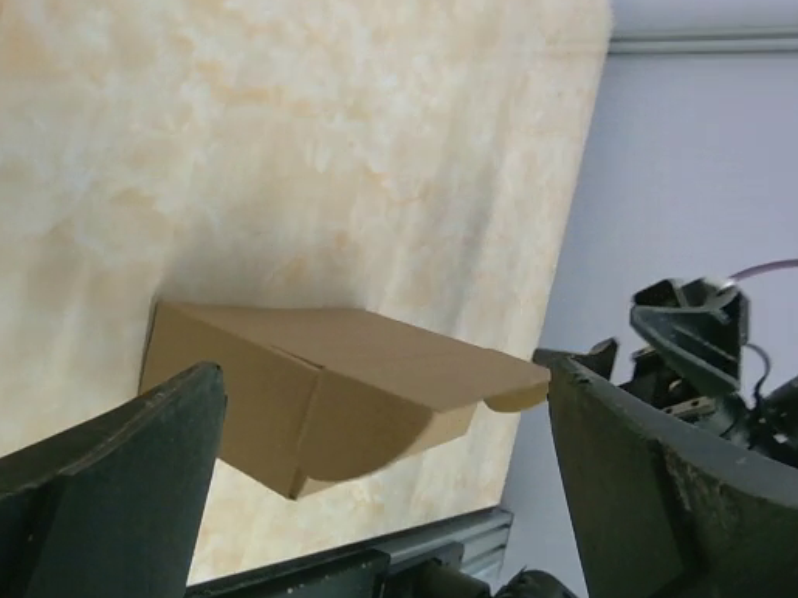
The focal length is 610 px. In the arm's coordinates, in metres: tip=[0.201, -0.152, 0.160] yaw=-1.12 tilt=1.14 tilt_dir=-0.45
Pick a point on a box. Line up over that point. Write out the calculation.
Box: at (338, 392)
Spot straight below the gripper: (42, 296)
Offset right in the image ~ 0.044 m
Offset up in the image ~ -0.033 m
Image right, in the arm's axes = (cos(yaw), sin(yaw)) = (cos(-1.12), sin(-1.12)) = (0.436, -0.900)
Image up, in the arm's axes = (-sin(yaw), cos(yaw)) = (0.900, 0.436)
Move = offset right * image right + offset up * image up = 0.044 * (0.436, -0.900) + (-0.033) * (0.900, 0.436) = (-0.011, -0.054) m
New position = tip + move = (0.201, -0.152) + (-0.011, -0.054) = (0.190, -0.206) m
Length of the move = sqrt((-0.011)**2 + (-0.054)**2) = 0.055 m
Lined up already (within 0.02 m)? 0.055 >= 0.02, so no
